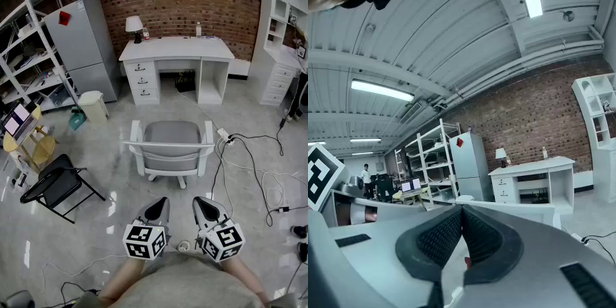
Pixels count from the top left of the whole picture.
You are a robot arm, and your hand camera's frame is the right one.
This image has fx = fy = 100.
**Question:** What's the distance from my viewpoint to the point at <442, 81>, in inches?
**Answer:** 84.1 inches

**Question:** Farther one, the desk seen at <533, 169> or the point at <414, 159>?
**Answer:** the point at <414, 159>

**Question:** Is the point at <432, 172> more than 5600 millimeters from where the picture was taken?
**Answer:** no

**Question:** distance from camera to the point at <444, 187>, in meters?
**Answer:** 2.437 meters

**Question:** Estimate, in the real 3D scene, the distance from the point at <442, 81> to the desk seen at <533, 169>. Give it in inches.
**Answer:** 100.3 inches

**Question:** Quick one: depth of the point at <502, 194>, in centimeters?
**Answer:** 150.1 centimeters

